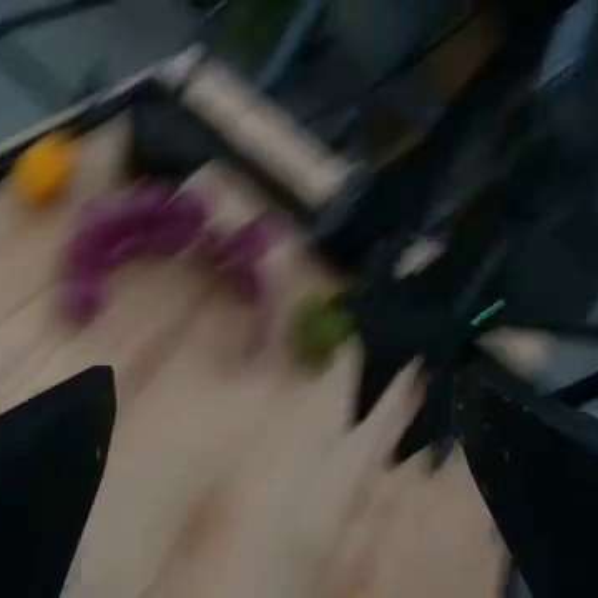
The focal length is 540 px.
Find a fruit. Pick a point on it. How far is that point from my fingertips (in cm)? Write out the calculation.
Where the fingertips would meet: at (293, 398), depth ≈ 11.0 cm
Fruit: at (44, 168), depth ≈ 58.3 cm
Ahead = object depth − fingertip depth = 58.3 − 11.0 = 47.3 cm
Right of the fingertips ≈ -22.8 cm
Down from the fingertips ≈ -16.6 cm
Distance = √(ahead² + right² + down²) = √(47.3² + (-22.8)² + (-16.6)²) = 55.1 cm
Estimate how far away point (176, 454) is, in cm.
51.9
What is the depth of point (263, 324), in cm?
65.1
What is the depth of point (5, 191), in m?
0.593
